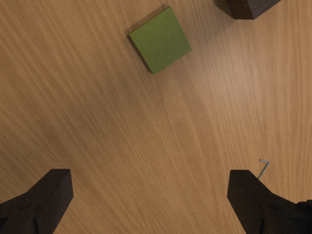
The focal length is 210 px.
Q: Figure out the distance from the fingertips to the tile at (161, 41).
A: Around 24.3 cm
